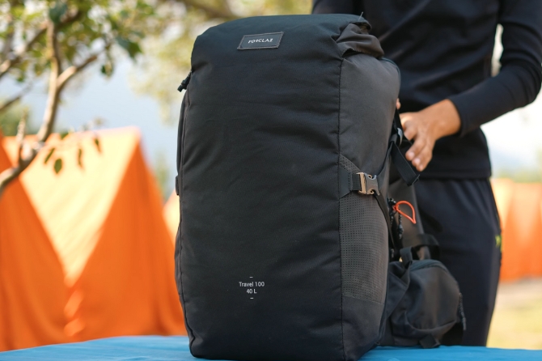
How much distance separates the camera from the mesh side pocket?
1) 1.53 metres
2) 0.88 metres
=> 1) 1.53 metres
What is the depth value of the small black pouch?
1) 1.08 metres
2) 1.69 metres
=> 2) 1.69 metres
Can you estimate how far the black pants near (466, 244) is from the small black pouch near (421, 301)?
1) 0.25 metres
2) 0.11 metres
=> 1) 0.25 metres
